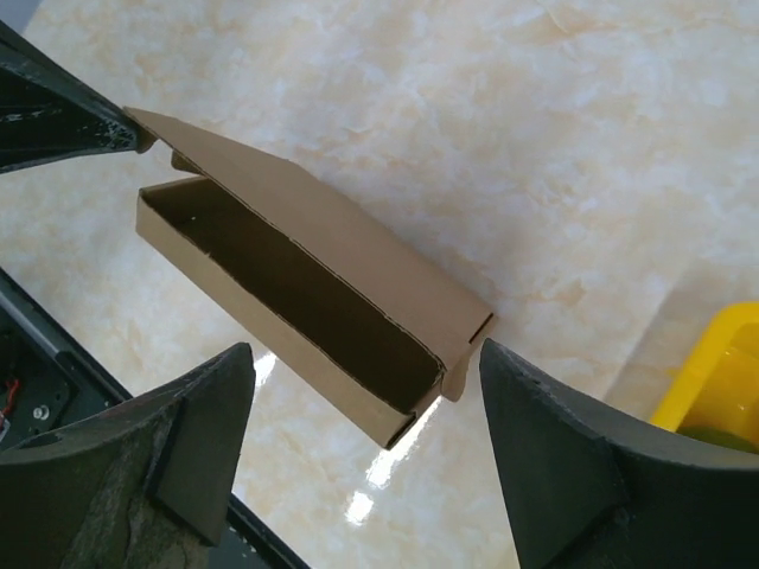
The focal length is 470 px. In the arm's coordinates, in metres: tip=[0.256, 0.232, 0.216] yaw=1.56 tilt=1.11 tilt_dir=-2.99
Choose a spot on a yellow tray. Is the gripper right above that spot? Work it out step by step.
Yellow tray: pixel (713, 394)
Going straight down, the gripper lands at: (454, 371)
Gap right in the image ≈ 0.161 m
Gap up in the image ≈ -0.014 m
Image right, in the arm's axes = (cos(yaw), sin(yaw)) = (cos(1.56), sin(1.56)) = (0.011, 1.000)
Image up, in the arm's axes = (-sin(yaw), cos(yaw)) = (-1.000, 0.011)
Move = gap right × image right + gap up × image up = 0.161 × (0.011, 1.000) + (-0.014) × (-1.000, 0.011) = (0.016, 0.161) m
Goal = tip + move = (0.256, 0.232) + (0.016, 0.161) = (0.272, 0.393) m
Distance to move = √(0.016² + 0.161²) = 0.162 m
Lined up (within 0.02 m)? 0.162 ≥ 0.02, so no
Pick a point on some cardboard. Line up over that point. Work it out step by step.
Cardboard: pixel (301, 234)
Going straight down, the gripper lands at: (454, 371)
Gap right in the image ≈ -0.046 m
Gap up in the image ≈ 0.057 m
Image right, in the arm's axes = (cos(yaw), sin(yaw)) = (cos(1.56), sin(1.56)) = (0.011, 1.000)
Image up, in the arm's axes = (-sin(yaw), cos(yaw)) = (-1.000, 0.011)
Move = gap right × image right + gap up × image up = -0.046 × (0.011, 1.000) + 0.057 × (-1.000, 0.011) = (-0.058, -0.045) m
Goal = tip + move = (0.256, 0.232) + (-0.058, -0.045) = (0.198, 0.187) m
Distance to move = √((-0.058)² + (-0.045)²) = 0.073 m
Lined up to begin with (within 0.02 m)? 0.073 ≥ 0.02, so no
